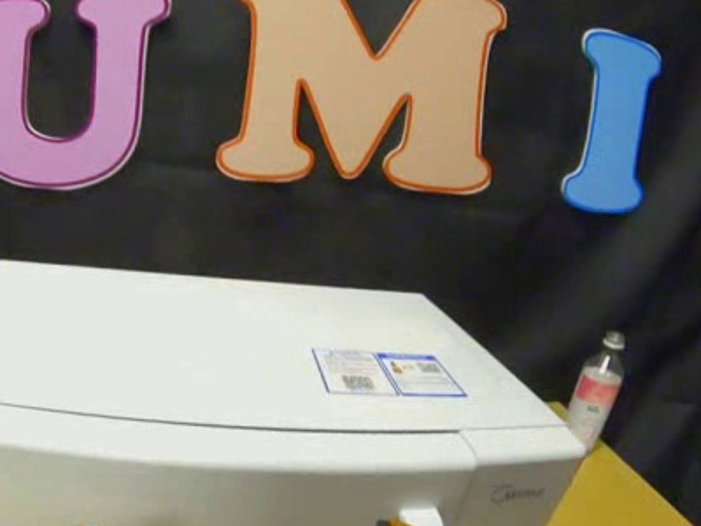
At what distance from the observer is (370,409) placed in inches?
10.63

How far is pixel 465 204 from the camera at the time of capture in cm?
68.7

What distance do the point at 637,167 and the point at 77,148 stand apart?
0.746 m

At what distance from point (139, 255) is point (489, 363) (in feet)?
1.513

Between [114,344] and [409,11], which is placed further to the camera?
[409,11]

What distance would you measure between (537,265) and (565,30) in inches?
14.06

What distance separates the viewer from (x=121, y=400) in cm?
22.9

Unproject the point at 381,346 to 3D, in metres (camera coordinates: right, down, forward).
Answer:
(0.021, 0.060, 0.356)

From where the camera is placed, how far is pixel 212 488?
0.205m

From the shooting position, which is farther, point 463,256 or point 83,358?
point 463,256

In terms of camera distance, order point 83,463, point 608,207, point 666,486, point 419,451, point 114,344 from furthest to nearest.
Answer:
point 666,486, point 608,207, point 114,344, point 419,451, point 83,463

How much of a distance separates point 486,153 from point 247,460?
0.565 meters

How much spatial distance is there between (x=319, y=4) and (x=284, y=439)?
0.564m

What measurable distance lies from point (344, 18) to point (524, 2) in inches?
9.70

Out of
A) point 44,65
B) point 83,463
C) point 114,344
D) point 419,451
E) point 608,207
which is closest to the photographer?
point 83,463

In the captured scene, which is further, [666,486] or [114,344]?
[666,486]

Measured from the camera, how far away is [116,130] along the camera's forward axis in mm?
607

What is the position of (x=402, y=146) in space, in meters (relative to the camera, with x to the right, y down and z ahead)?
(0.065, -0.157, 0.653)

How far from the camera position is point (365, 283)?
2.272 feet

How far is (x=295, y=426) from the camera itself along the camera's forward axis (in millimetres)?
241

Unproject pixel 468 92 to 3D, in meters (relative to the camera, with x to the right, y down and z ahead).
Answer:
(0.153, -0.236, 0.652)

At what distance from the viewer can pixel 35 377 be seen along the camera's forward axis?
228 millimetres

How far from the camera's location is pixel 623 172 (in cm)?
70.8
